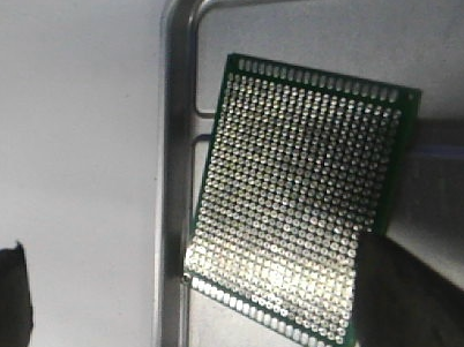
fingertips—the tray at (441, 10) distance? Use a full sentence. Measured from the fingertips, the tray is 0.095 meters away.
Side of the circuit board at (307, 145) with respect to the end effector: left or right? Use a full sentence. Aligning the TCP with the circuit board requires a shift to the right.
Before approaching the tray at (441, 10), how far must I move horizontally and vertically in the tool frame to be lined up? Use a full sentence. The in-plane displacement from the gripper axis to the tray at (441, 10) amounts to 0.064 meters to the right and 0.048 meters up.
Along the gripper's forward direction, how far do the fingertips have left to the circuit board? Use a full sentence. Depth-wise, along the approach, the circuit board lies in front of the fingers by 0.058 meters.
